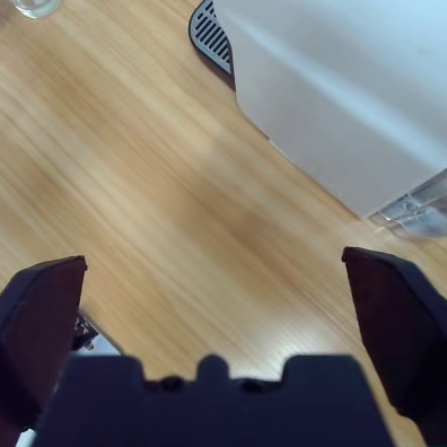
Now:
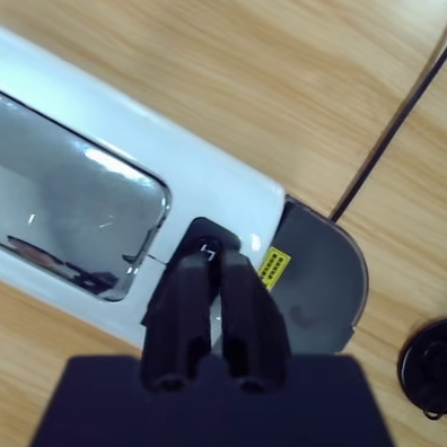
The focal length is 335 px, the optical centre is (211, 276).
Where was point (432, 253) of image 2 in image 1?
out of view
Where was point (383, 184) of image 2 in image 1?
out of view
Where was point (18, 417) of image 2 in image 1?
[143, 306]
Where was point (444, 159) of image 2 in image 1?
out of view
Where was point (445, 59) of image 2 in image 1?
out of view
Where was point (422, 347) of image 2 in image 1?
out of view
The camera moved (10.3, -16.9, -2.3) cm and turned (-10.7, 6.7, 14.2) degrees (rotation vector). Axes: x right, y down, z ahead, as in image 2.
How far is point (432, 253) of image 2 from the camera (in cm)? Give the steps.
In image 1: out of view, so can't triangulate
Depth by eye ~ 34.8 cm
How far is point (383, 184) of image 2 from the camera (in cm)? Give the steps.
In image 1: out of view, so can't triangulate
Depth by eye ~ 33.5 cm
